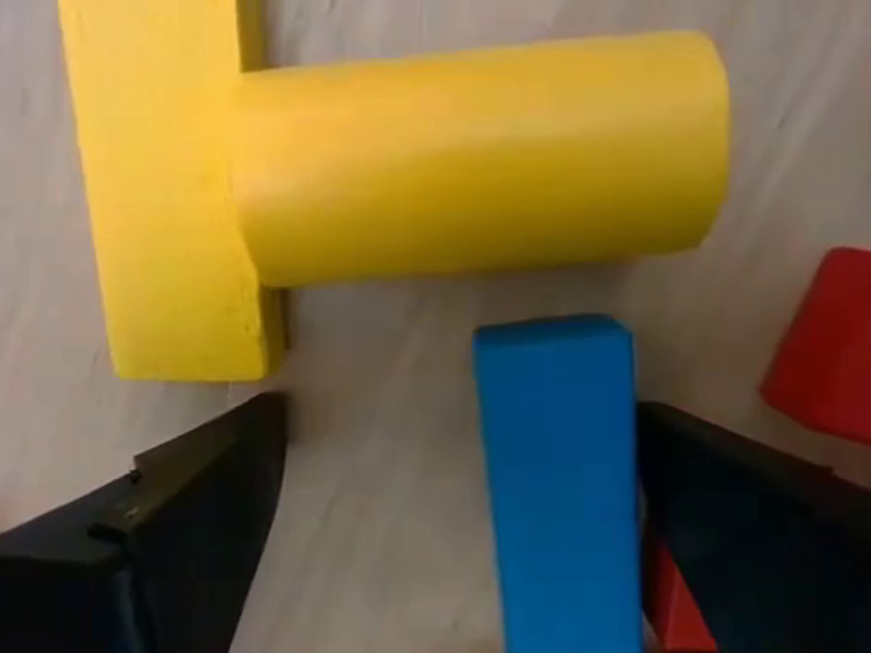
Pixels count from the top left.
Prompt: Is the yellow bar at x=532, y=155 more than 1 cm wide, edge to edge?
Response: yes

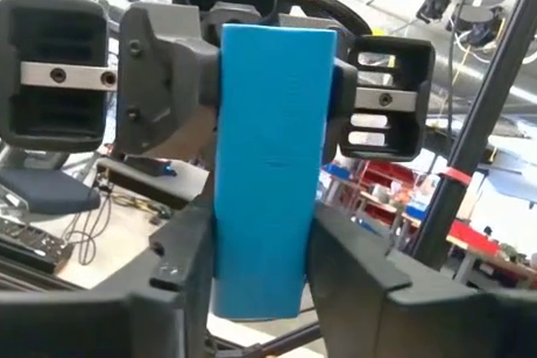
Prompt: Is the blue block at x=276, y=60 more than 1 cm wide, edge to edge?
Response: yes

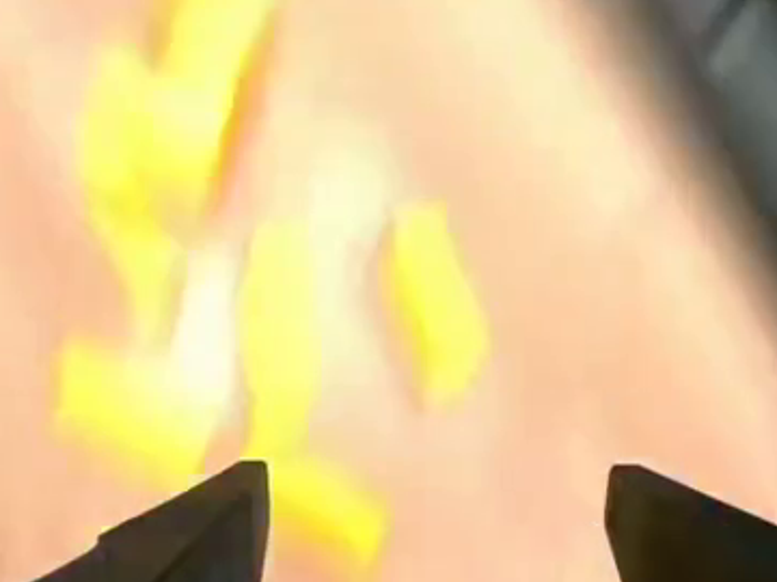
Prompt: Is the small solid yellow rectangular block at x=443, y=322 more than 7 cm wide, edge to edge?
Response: no

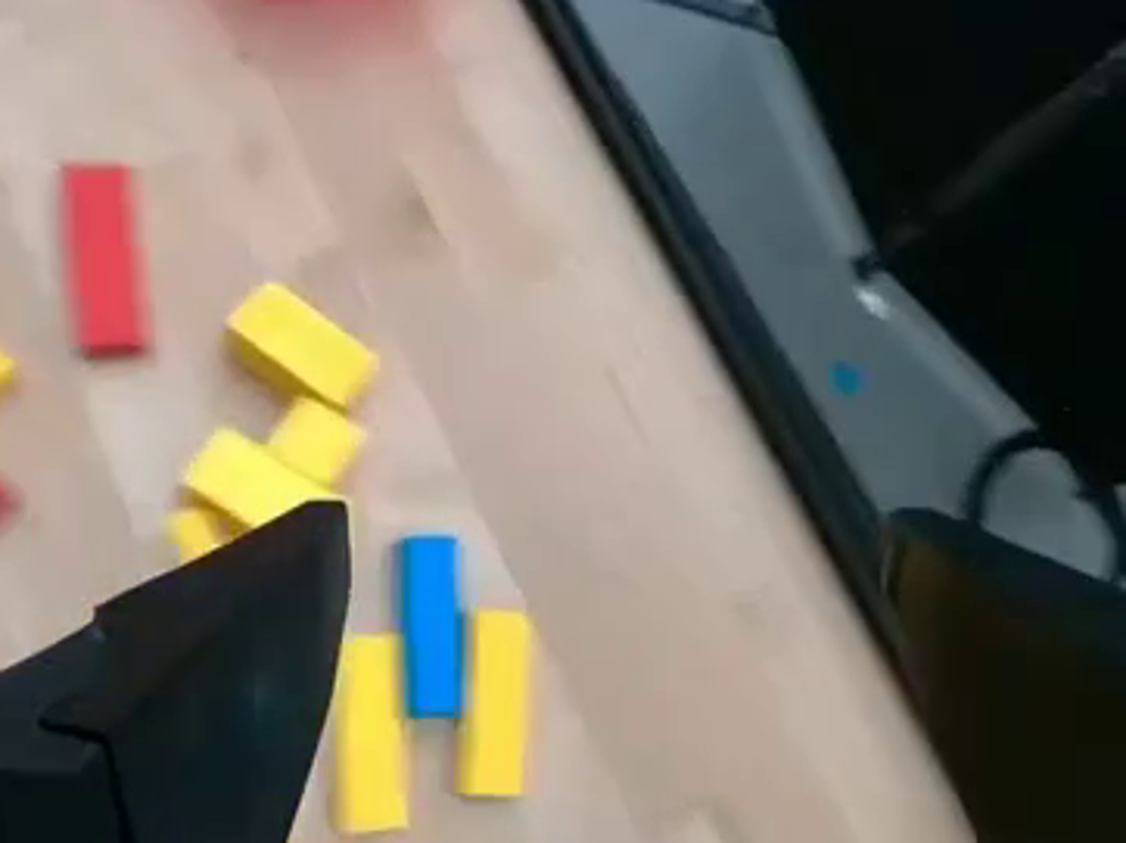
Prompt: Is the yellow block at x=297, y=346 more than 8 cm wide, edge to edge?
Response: no

